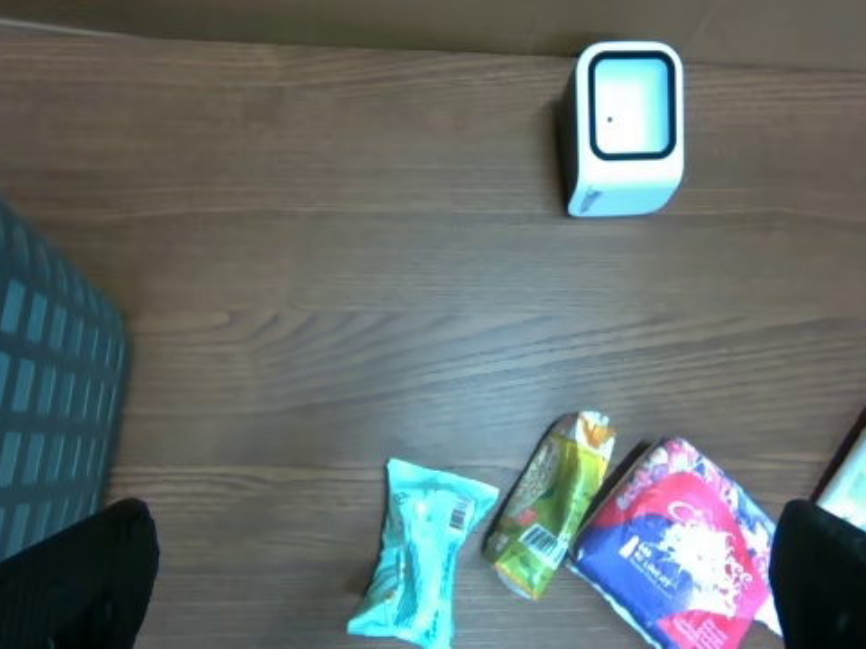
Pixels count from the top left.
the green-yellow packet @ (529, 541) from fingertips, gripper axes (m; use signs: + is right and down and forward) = 0.051, 0.240, 0.227
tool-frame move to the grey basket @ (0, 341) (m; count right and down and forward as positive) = -0.215, 0.055, 0.171
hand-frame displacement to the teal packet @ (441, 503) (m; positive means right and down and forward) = -0.011, 0.235, 0.259
